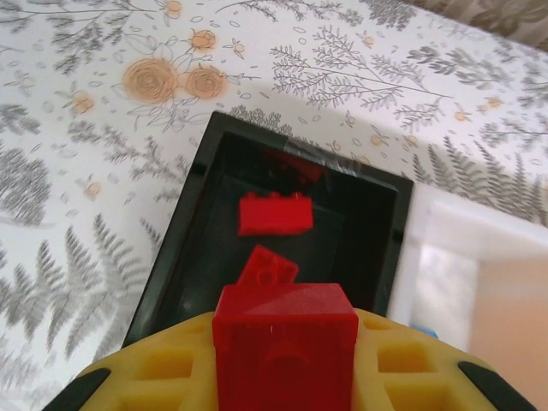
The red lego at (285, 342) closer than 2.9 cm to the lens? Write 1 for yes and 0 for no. 0
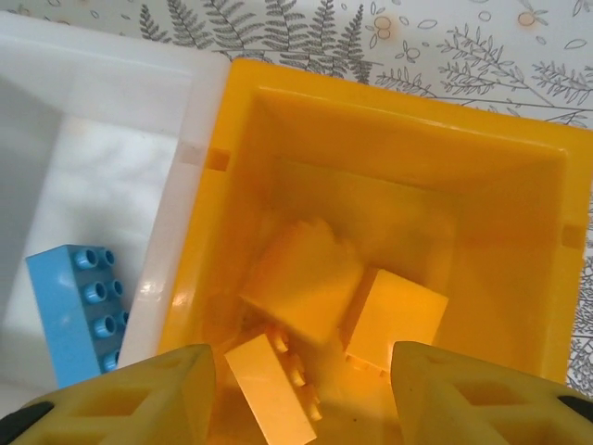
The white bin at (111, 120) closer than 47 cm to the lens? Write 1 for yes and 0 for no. 1
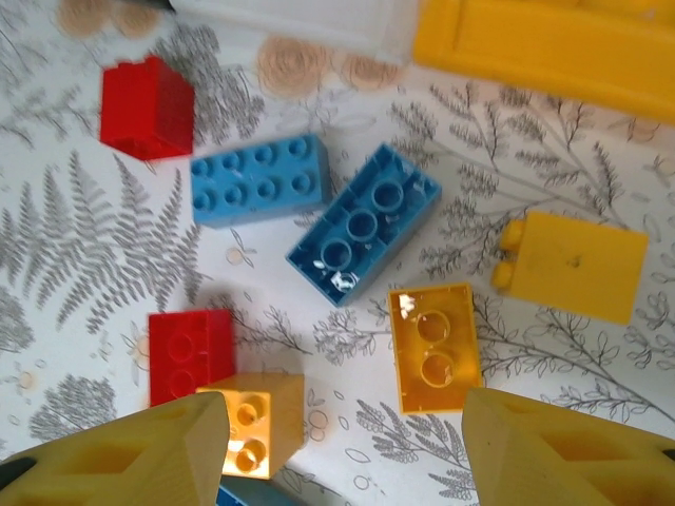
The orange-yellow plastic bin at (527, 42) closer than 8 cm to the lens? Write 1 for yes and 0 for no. 0
